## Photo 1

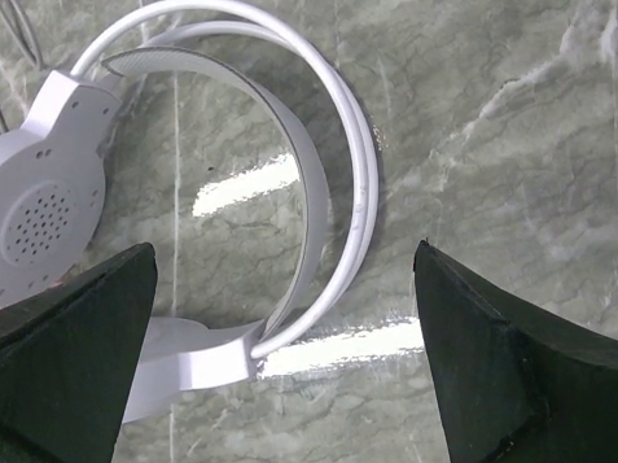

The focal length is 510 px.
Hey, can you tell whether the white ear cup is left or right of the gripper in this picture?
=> left
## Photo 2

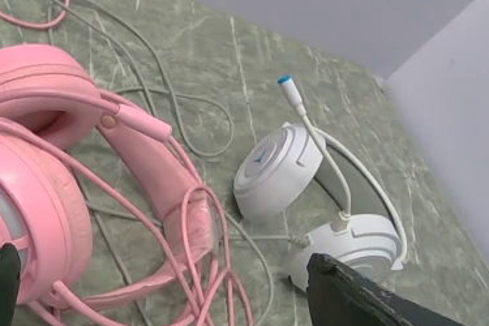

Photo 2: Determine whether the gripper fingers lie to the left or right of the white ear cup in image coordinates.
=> left
